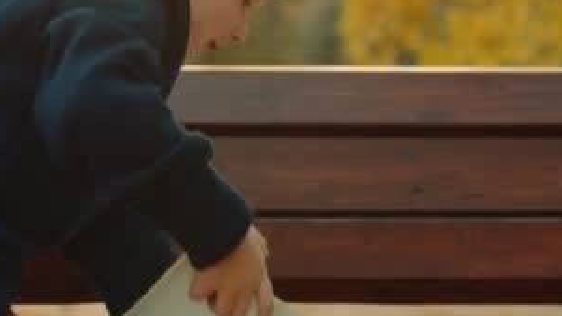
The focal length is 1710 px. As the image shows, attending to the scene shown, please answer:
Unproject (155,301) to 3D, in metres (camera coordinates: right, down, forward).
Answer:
(-0.17, 0.20, 2.37)

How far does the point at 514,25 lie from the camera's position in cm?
1949

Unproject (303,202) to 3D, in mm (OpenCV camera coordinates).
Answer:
(39, 78, 2986)

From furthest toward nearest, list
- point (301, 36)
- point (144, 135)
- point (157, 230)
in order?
point (301, 36) → point (157, 230) → point (144, 135)

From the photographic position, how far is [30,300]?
2996 mm

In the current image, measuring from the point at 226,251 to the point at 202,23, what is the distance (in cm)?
40

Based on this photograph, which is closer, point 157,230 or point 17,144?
point 17,144

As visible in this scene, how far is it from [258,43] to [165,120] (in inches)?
1522

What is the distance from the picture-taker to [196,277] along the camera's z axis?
2.34 metres

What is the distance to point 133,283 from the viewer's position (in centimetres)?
269

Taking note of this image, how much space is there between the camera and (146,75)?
2208 millimetres

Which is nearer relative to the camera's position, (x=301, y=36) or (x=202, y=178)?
(x=202, y=178)

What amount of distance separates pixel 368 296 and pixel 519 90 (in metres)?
0.45

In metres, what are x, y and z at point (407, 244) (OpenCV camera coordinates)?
(0.22, 0.15, 2.97)

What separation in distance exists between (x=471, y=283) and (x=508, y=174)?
20 cm

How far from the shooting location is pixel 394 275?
117 inches

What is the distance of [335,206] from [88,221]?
606 millimetres

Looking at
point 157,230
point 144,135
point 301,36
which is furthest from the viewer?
point 301,36

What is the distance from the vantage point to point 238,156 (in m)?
2.99

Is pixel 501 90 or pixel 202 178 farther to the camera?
pixel 501 90

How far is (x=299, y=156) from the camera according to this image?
118 inches

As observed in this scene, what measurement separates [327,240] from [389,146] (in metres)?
0.20

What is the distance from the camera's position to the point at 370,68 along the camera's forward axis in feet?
10.1
